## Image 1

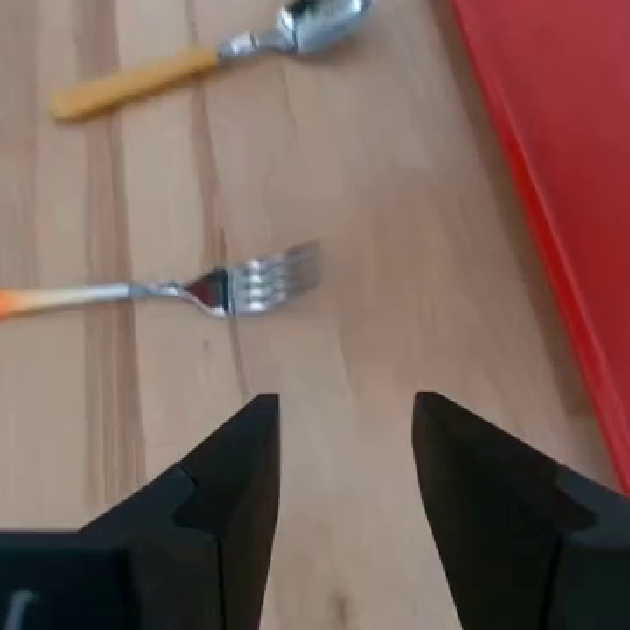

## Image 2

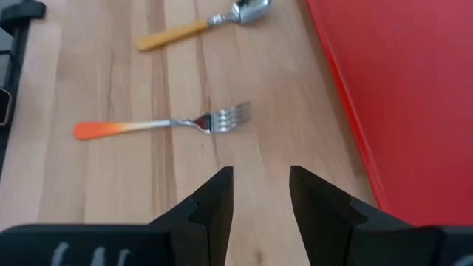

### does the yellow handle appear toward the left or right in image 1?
left

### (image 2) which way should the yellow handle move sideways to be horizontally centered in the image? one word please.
right

